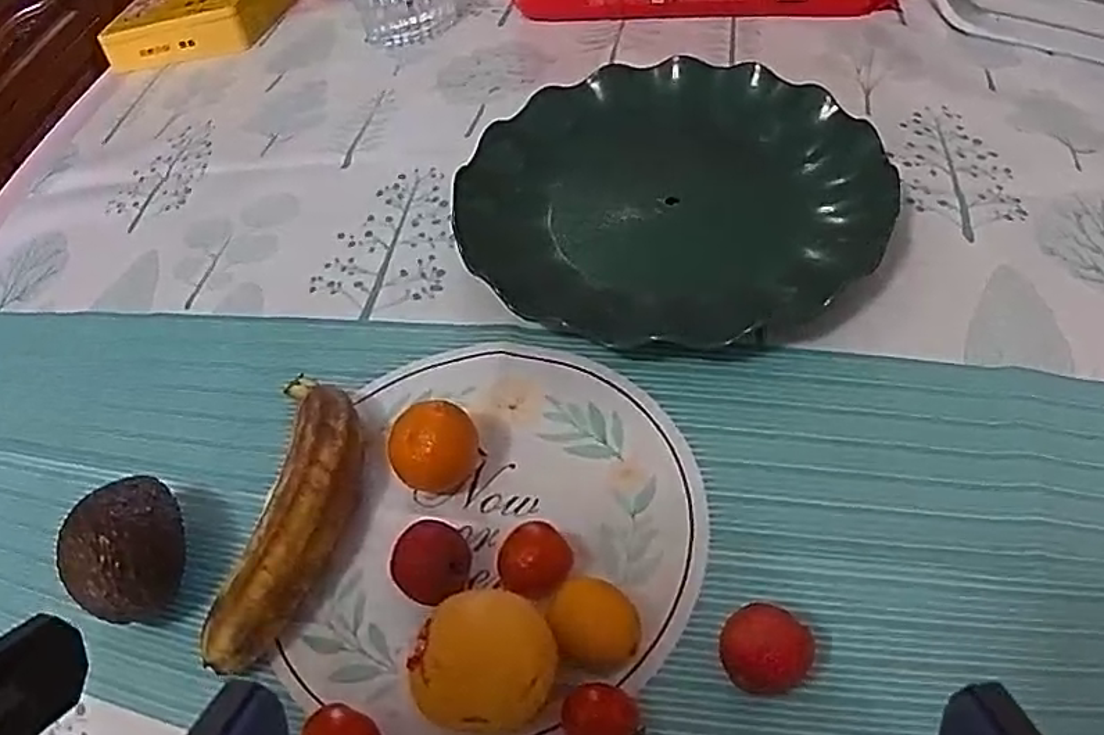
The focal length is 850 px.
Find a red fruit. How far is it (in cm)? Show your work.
Position in the image: (766, 648)
Opposite edges: (720, 632), (811, 668)
Size in pixels = √((811 − 720)² + (668 − 632)²) = 98 px
Real size ≈ 3.6 cm
Distance from the camera = focal length × real size ÷ size in pixels = 850 × 3.6 ÷ 98 = 31.2 cm
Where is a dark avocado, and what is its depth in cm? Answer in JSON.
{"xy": [122, 547], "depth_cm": 31.8}
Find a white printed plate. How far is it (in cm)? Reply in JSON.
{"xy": [652, 454], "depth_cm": 37.4}
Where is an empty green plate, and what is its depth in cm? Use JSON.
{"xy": [673, 218], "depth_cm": 44.6}
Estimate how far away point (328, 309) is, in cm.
44.7
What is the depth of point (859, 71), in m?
0.528
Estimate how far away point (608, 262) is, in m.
0.434
